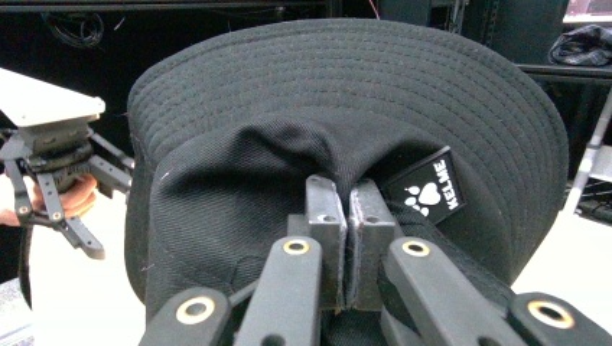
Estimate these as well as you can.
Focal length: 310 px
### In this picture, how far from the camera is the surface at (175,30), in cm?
About 114.3 centimetres.

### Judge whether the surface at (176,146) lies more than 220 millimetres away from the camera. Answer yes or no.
no

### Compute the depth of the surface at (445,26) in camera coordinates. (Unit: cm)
The surface at (445,26) sits about 170.5 centimetres away.

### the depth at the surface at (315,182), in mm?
The depth is 92 millimetres.

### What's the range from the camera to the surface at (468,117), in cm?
Somewhere near 11.1 centimetres.

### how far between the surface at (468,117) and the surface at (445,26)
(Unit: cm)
It comes to 191.0 centimetres.

